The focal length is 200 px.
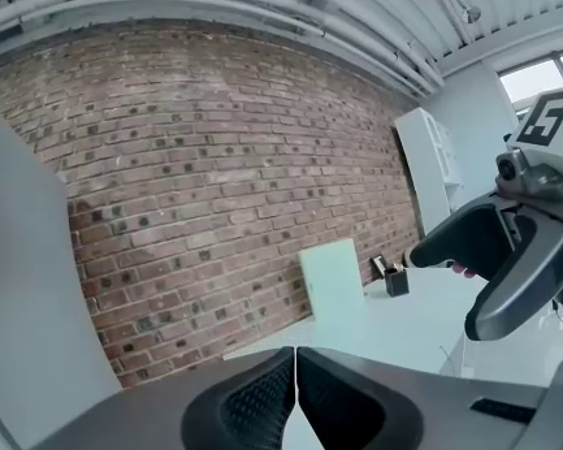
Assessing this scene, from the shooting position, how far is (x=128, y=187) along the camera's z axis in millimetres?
598

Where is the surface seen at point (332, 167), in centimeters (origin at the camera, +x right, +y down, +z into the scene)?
(28.0, -32.8, 107.8)

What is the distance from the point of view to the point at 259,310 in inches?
29.34

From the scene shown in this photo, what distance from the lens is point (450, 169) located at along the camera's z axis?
4.675ft

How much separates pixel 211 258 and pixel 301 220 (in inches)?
17.14

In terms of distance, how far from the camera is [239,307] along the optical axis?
71.2 cm

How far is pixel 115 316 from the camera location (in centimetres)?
50.2

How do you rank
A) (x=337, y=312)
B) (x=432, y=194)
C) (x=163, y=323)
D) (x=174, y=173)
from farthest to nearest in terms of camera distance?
(x=432, y=194)
(x=337, y=312)
(x=174, y=173)
(x=163, y=323)

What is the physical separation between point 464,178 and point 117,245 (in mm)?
3114

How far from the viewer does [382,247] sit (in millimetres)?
1193

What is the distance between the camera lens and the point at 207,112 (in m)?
0.782

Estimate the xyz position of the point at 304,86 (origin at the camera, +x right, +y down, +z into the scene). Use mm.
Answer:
(133, -849, 1097)

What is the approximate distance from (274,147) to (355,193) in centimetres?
54.9

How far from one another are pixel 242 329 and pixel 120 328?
447 mm

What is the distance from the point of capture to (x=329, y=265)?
78.5 cm

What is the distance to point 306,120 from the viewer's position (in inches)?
41.13

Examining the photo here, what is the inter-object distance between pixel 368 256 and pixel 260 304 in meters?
0.724

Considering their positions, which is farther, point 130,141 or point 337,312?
point 337,312

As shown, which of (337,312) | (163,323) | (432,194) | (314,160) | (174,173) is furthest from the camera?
(432,194)

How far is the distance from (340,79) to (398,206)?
1047 mm

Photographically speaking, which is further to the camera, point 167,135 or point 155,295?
point 167,135

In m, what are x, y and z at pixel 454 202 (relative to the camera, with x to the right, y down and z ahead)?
(1.717, -0.287, 1.590)

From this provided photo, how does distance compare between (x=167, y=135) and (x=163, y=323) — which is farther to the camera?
(x=167, y=135)
